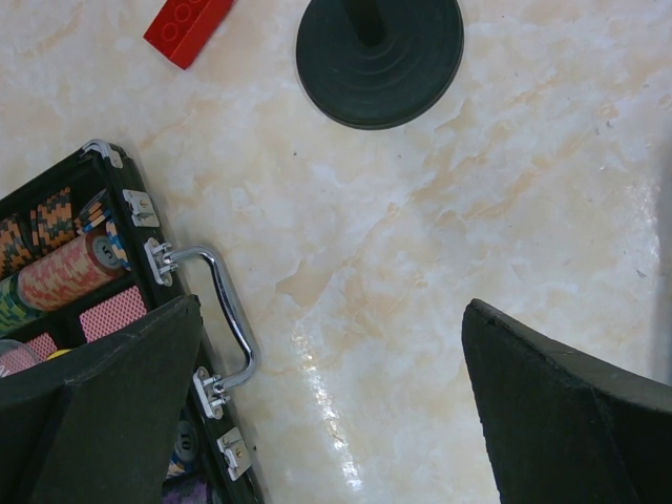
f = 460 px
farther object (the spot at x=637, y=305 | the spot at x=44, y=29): spot at x=44, y=29
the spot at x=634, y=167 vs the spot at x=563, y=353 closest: spot at x=563, y=353
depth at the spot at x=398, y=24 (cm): 28.4
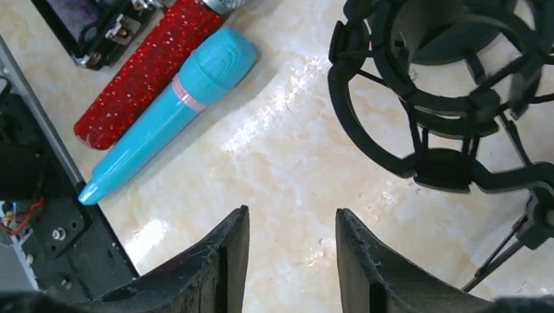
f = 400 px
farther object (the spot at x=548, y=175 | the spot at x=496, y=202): spot at x=496, y=202
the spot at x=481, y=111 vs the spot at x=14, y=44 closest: spot at x=481, y=111
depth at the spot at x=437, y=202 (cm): 29.1
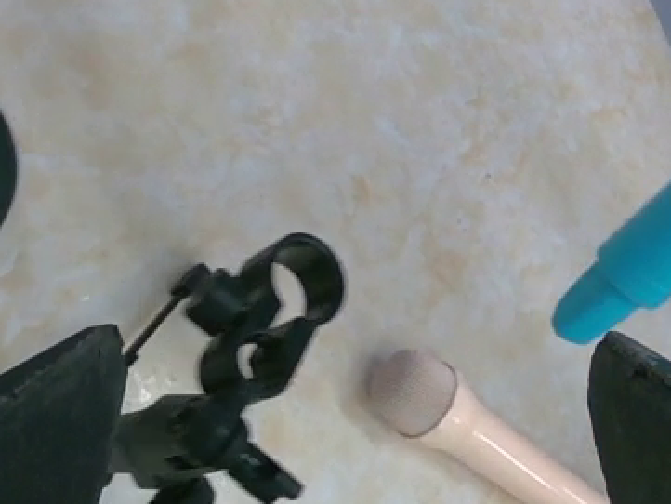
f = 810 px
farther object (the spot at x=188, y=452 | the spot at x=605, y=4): spot at x=605, y=4
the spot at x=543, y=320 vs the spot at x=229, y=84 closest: spot at x=229, y=84
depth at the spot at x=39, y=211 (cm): 38.9
